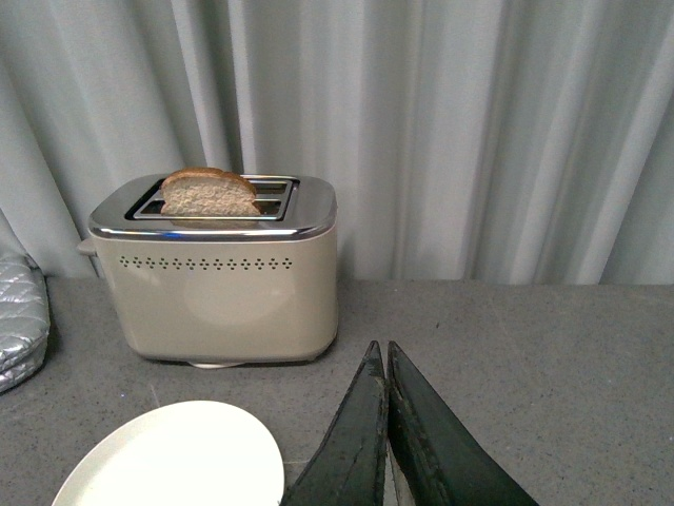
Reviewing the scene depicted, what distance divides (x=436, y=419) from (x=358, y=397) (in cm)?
1.4

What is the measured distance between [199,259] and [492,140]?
1.345 feet

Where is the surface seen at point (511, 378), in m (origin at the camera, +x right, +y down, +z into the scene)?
(0.196, 0.136, 0.471)

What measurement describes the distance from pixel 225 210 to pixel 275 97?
22.2 cm

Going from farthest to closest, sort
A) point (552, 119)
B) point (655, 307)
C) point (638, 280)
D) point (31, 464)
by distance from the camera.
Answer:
point (638, 280), point (655, 307), point (552, 119), point (31, 464)

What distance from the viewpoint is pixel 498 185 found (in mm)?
614

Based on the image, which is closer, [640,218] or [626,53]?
[626,53]

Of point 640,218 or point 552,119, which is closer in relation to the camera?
point 552,119

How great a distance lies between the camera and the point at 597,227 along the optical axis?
23.49 inches

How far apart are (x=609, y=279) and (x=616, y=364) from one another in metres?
0.212

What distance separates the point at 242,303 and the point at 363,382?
36.1cm

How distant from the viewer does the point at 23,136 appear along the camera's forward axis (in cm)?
54.1

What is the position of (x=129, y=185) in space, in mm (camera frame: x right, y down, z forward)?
(-242, -85, 483)

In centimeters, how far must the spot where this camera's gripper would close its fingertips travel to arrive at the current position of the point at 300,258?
30.9

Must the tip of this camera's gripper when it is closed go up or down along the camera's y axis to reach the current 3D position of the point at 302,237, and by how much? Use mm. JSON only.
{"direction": "up", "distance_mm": 42}

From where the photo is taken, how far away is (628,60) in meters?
0.501

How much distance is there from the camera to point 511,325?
55.3 cm

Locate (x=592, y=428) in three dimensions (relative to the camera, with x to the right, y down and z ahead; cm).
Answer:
(25.4, 16.9, 41.4)

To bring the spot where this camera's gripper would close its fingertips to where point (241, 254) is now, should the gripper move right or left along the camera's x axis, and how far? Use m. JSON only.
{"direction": "left", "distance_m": 0.099}

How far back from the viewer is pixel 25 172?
557 mm

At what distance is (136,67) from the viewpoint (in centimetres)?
49.8

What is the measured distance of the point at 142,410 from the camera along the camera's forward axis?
0.434 metres

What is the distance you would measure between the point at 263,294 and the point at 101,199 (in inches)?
14.11

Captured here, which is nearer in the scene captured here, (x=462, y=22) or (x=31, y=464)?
(x=31, y=464)

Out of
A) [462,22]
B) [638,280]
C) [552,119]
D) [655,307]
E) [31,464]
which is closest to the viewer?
[31,464]

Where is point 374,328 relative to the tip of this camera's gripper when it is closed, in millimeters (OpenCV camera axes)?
(40, 69, 447)

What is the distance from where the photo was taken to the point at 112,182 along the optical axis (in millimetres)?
583
